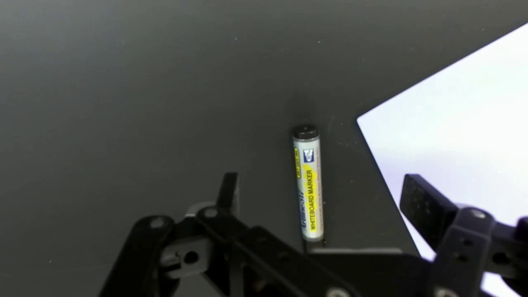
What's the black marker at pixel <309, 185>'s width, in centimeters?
1.8 centimeters

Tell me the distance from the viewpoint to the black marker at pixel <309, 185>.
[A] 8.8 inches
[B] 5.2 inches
A

